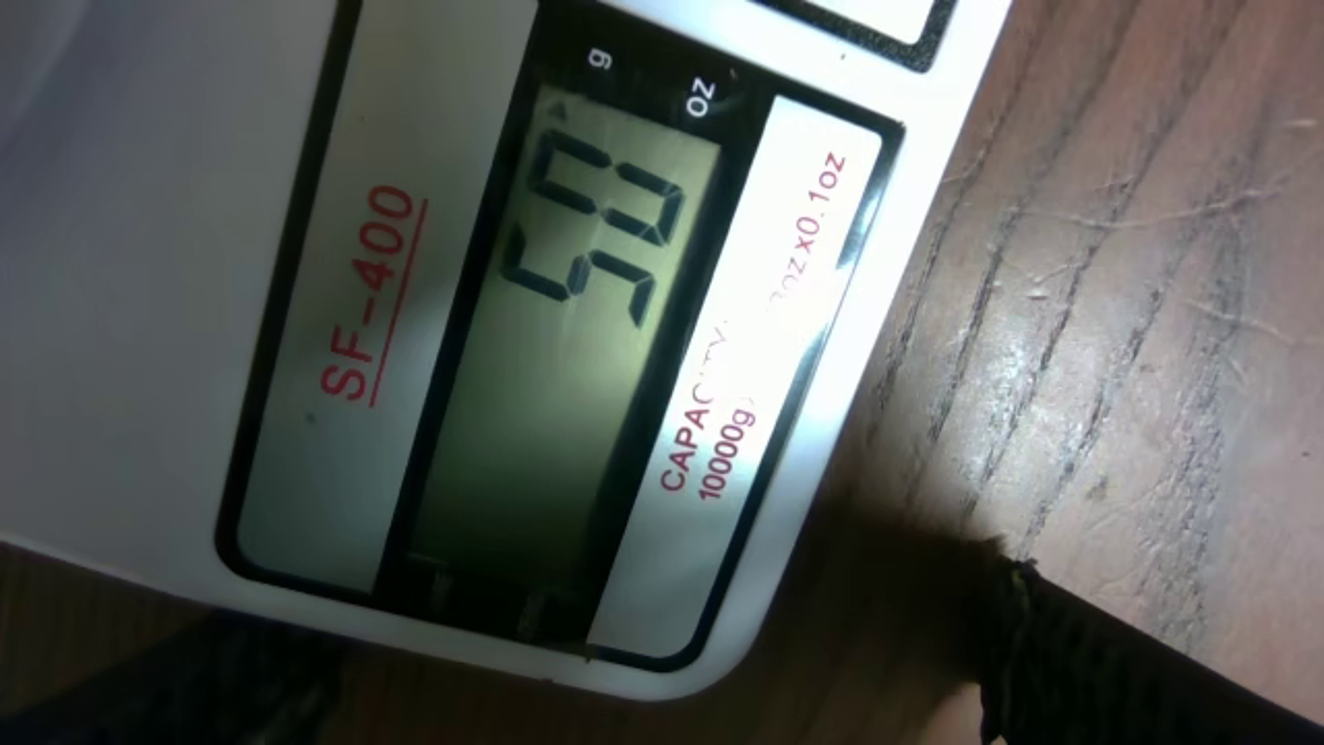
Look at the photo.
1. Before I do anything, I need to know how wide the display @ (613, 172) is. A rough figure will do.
approximately 19 mm
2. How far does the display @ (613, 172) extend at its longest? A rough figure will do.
approximately 53 mm
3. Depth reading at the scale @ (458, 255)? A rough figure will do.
approximately 70 mm
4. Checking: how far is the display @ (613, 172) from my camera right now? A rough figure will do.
approximately 70 mm
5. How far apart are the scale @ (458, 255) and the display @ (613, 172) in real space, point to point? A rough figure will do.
approximately 18 mm
